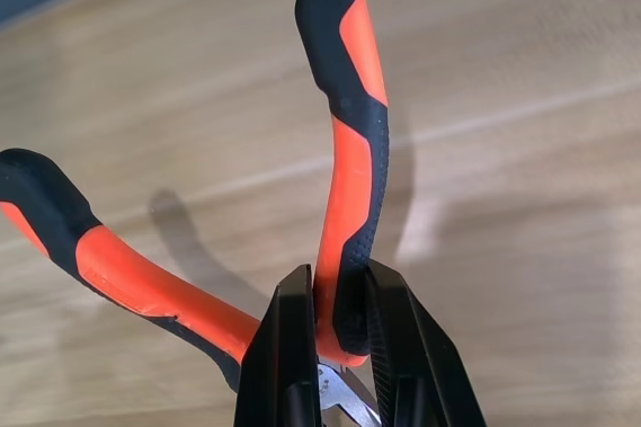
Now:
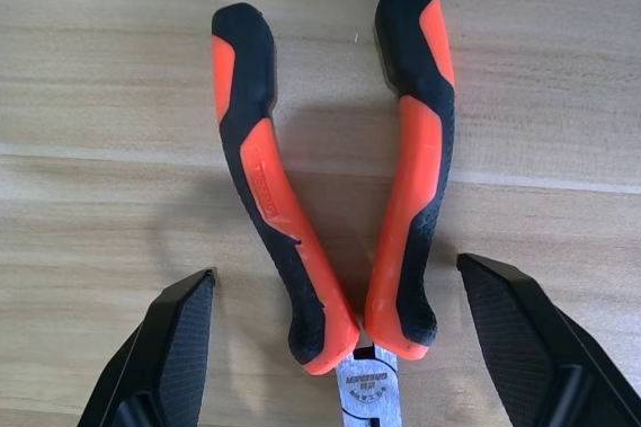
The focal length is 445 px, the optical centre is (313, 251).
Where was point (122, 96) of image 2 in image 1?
[141, 169]
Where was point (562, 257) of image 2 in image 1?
[493, 182]
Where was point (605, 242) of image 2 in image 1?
[528, 158]
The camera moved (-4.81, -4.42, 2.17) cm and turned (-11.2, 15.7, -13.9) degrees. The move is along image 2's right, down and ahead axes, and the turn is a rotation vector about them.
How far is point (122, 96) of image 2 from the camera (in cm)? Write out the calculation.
Same point in image 1: (141, 169)
Lens distortion: small
Without the rotation = (141, 169) rotated by (11.2, -15.7, 13.9) degrees = (5, -14)
Shift in x = 5 - 122 = -117 px
Pixels from centre = 5 - 313 = -308 px
Depth = (focal length * move right - pixels from centre * move ahead) / shift = (445 * (-4.81) - (-308) * 2.17) / (-117) = (-2140.45 - (-668.36)) / (-117) = -1472.09 / (-117) = 12.6 cm
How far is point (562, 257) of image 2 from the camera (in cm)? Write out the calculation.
Same point in image 1: (493, 182)
Lens distortion: small
Without the rotation = (493, 182) rotated by (11.2, -15.7, 13.9) degrees = (388, 128)
Shift in x = 388 - 562 = -174 px
Pixels from centre = 388 - 313 = 75 px
Depth = (focal length * move right - pixels from centre * move ahead) / shift = (445 * (-4.81) - 75 * 2.17) / (-174) = (-2140.45 - 162.75) / (-174) = -2303.2 / (-174) = 13.2 cm
